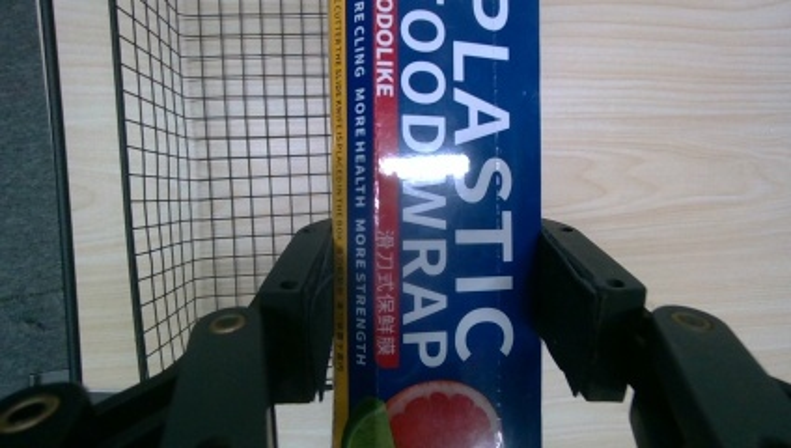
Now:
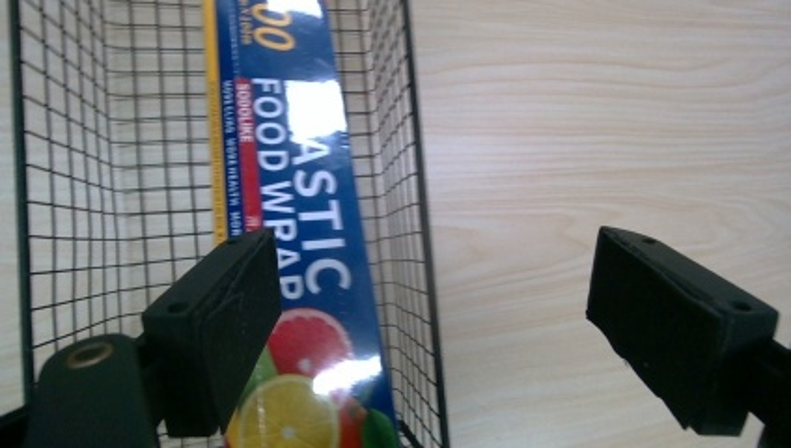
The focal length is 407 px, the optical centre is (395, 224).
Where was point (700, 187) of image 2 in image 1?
[738, 138]
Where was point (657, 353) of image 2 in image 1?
on the gripper
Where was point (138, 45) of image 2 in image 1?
out of view
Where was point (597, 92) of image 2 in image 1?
[635, 35]
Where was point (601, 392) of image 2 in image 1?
hidden
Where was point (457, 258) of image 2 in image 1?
hidden
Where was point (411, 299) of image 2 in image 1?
hidden
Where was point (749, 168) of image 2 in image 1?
out of view
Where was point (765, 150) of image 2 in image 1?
out of view
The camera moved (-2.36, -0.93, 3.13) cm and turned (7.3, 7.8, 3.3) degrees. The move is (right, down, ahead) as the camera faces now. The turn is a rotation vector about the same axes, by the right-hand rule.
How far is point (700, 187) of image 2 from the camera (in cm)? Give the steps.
Match in image 1: (738, 138)
Lens distortion: small
Corrected for the turn = (738, 138) rotated by (-7.3, -7.8, -3.3) degrees = (644, 181)
Parallax in x = 644 - 700 = -56 px
Pixels from centre = 644 - 395 = 249 px
Depth = (focal length * move right - pixels from centre * move ahead) / parallax = (407 * (-2.36) - 249 * 3.13) / (-56) = (-960.52 - 779.37) / (-56) = -1739.89 / (-56) = 31.1 cm
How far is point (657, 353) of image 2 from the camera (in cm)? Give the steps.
Match in image 1: it moves with the camera, so can't triangulate
Depth: about 7.6 cm
